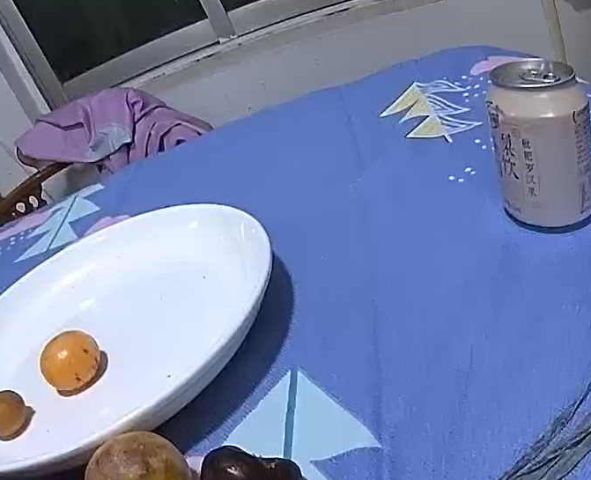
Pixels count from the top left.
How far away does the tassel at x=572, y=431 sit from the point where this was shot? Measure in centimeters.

19.6

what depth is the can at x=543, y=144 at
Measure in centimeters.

28.4

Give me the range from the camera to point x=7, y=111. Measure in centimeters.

138.3

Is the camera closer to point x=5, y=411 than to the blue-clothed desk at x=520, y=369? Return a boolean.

False

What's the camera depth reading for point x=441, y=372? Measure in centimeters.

24.9

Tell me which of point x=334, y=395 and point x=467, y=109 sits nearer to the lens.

point x=334, y=395

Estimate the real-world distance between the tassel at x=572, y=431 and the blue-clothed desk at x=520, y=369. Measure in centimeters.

4.4

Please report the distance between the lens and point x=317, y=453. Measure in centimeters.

22.8

